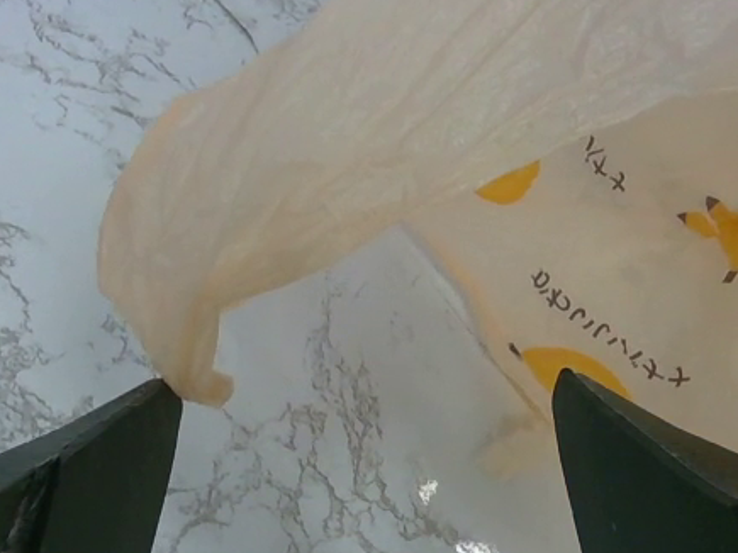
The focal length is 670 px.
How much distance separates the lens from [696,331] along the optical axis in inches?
11.08

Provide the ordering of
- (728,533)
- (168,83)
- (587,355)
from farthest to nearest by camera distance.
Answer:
(168,83) > (587,355) > (728,533)

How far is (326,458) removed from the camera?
0.260m

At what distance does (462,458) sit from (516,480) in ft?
0.080

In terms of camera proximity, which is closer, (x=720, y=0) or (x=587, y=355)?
(x=720, y=0)

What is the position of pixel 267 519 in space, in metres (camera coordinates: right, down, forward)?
(-0.039, 0.093, 0.248)

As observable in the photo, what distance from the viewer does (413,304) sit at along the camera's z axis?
0.289 meters

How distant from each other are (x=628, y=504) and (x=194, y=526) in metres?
0.185

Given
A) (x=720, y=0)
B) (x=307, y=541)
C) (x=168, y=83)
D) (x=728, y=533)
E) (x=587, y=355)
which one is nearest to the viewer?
(x=728, y=533)

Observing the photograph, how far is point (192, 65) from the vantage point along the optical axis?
315 millimetres

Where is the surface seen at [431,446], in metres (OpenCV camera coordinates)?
(0.026, 0.070, 0.268)

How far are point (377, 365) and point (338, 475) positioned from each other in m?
0.048

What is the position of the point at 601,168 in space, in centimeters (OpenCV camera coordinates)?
(10.4, -4.8, 30.0)

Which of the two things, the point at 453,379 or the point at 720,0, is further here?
the point at 453,379

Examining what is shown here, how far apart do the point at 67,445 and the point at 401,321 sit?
19.5 centimetres

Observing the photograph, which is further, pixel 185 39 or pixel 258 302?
pixel 185 39

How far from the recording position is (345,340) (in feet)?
0.914

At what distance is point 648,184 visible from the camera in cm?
29.9

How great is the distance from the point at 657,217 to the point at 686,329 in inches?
2.04

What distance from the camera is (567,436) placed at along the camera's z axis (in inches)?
5.40

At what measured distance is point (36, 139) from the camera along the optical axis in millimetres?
289

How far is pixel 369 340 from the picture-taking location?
0.280 m

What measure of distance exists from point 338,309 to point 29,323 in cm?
12.3
